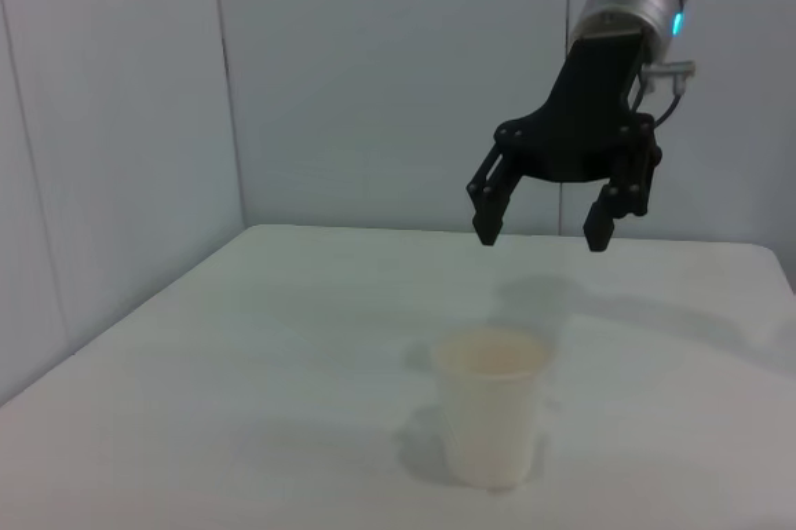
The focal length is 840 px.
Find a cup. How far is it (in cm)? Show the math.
Pixel: (493, 406)
Edges: (468, 482), (497, 327)
Apparent size = √((497 − 468)² + (482 − 327)²) = 158 px
True size ≈ 9.7 cm
Distance from the camera = focal length × true size ÷ apparent size = 840 × 9.7 ÷ 158 = 51.6 cm
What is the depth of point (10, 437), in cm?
58.7
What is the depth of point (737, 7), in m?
0.797
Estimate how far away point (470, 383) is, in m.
0.471
